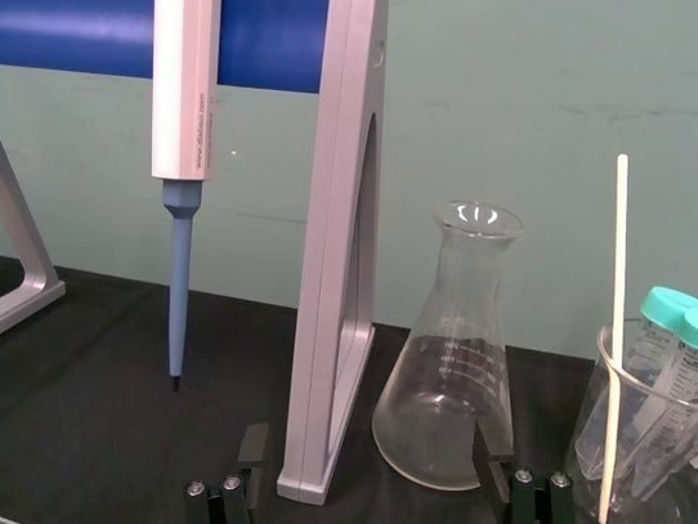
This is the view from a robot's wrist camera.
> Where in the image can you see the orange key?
Not visible.
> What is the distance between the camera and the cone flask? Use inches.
10.1 in.
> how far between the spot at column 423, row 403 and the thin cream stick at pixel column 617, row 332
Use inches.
4.2 in.
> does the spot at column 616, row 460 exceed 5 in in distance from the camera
Yep.
